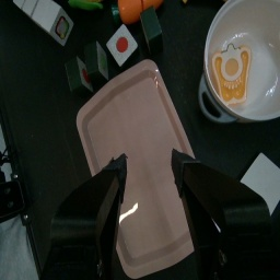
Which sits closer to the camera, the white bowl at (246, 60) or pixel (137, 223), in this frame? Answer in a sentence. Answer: Out of the white bowl at (246, 60) and pixel (137, 223), closest to the camera is the white bowl at (246, 60).
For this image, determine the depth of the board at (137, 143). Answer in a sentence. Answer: Relative to the camera, the board at (137, 143) sits at a depth of 272 millimeters.
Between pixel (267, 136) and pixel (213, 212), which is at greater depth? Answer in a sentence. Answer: Looking at pixel (267, 136) and pixel (213, 212), the one further back is pixel (267, 136).
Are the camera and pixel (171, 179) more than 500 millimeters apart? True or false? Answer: False.
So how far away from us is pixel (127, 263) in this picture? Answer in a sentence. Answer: The estimated depth of pixel (127, 263) from the camera is 257 millimeters.
